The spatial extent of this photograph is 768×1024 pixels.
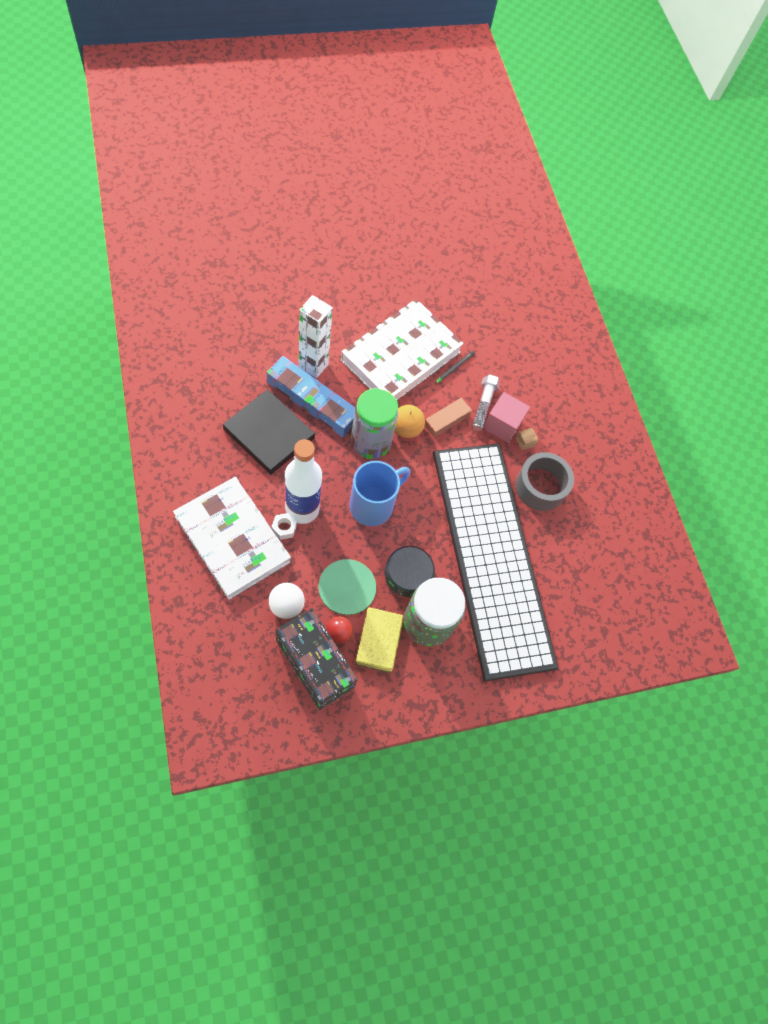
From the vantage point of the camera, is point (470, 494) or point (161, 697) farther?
point (470, 494)

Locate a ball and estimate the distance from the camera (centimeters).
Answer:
[286,601], 131.1 centimeters

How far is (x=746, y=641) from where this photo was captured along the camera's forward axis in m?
2.302

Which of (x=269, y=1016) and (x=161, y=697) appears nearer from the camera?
(x=161, y=697)

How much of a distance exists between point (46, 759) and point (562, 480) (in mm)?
1427

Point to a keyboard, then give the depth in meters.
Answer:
[494,563], 1.424 meters

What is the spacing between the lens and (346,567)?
1402 mm

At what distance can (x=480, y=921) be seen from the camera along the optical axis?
76.49 inches

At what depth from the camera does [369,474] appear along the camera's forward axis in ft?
4.654

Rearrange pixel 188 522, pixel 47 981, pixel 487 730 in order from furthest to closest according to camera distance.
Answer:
pixel 487 730, pixel 47 981, pixel 188 522

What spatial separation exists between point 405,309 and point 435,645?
67.4 centimetres

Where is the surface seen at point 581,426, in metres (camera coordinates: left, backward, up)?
(-0.386, -1.572, 0.167)

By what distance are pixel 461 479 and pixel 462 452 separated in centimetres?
5.6

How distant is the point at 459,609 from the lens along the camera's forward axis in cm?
127.2

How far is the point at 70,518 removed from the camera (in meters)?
2.233

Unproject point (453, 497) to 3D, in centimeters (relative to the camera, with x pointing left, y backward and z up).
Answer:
(-12.6, -146.3, 2.6)

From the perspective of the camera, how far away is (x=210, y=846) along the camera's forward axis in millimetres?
1945

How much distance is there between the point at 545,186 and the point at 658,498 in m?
0.780

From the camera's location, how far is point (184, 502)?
1.422 meters
